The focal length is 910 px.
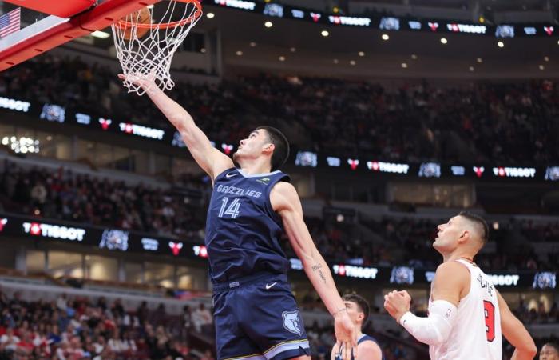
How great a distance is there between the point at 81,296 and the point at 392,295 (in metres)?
21.0

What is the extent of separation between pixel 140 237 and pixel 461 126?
18388mm

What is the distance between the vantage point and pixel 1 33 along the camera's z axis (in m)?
7.68

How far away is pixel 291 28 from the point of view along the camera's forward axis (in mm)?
39219

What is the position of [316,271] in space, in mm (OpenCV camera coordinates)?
(205, 505, 5016)

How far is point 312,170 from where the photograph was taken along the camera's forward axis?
38.4 metres

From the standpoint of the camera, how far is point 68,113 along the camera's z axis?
30406mm

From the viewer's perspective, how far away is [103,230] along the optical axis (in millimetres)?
27141

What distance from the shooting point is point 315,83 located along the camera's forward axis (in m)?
41.9

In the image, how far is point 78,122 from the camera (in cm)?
3053

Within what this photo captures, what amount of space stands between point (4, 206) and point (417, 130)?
66.1 feet

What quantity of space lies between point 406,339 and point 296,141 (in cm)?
1136

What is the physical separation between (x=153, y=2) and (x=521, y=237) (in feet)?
106

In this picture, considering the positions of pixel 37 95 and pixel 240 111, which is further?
pixel 240 111

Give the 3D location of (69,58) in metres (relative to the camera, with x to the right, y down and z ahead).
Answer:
(-7.83, -4.50, 33.78)

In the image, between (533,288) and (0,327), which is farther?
(533,288)

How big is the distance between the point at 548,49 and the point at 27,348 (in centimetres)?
3099

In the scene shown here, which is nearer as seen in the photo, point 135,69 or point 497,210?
point 135,69

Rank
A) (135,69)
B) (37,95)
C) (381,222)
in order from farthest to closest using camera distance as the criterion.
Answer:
(381,222) → (37,95) → (135,69)

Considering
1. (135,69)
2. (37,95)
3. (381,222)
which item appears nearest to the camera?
(135,69)

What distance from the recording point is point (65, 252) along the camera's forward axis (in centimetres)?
2911

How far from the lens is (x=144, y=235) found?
2805cm

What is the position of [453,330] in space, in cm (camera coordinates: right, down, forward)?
(105, 91, 547)
